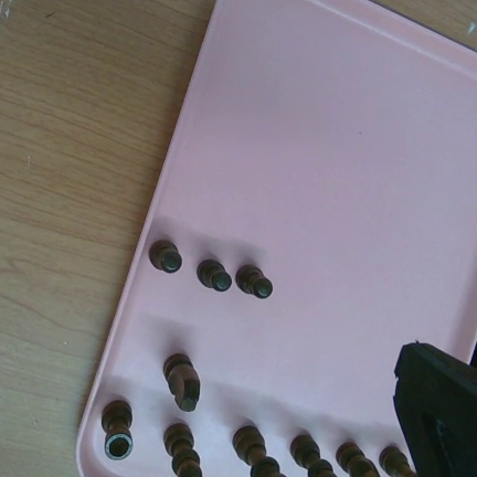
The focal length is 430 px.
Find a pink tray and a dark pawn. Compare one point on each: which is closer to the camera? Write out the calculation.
Pink tray: at (350, 150), depth ≈ 25.8 cm
Dark pawn: at (213, 277), depth ≈ 22.4 cm
Depths: 22.4 < 25.8
Closer to the camera: dark pawn
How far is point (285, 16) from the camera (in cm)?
24.5
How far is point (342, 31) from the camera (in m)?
0.253
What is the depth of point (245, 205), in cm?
24.6
